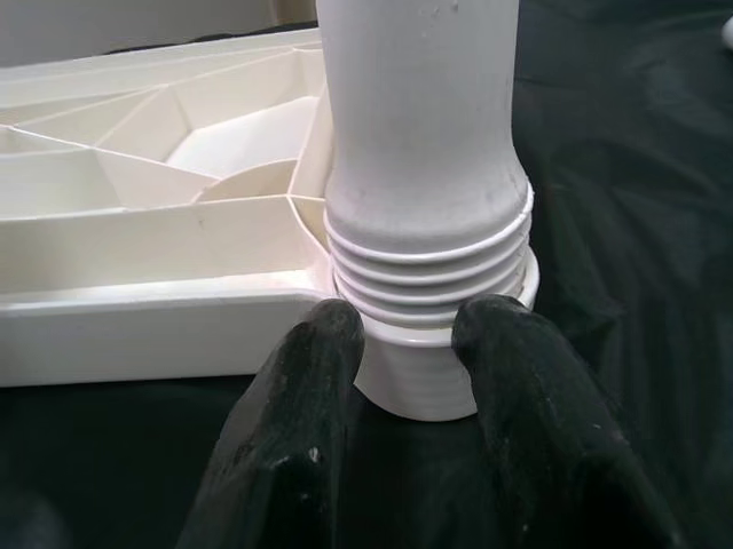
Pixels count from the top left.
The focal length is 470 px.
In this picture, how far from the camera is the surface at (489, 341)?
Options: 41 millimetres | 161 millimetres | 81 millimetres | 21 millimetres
81 millimetres
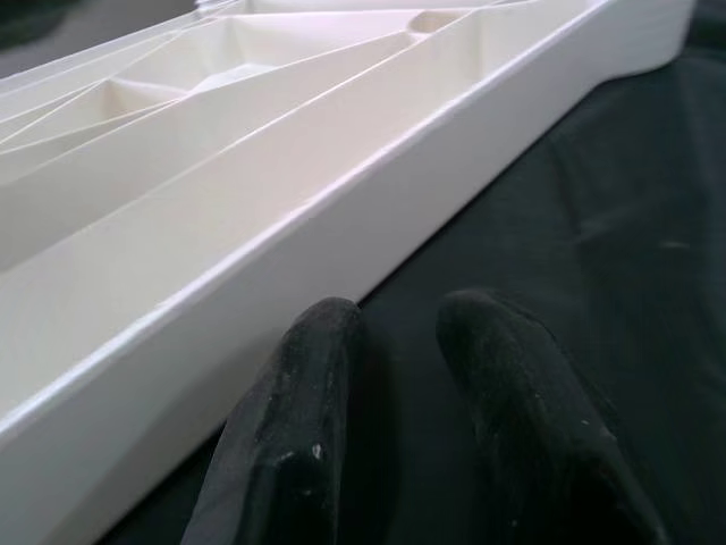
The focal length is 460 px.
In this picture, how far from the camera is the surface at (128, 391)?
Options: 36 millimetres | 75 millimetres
75 millimetres
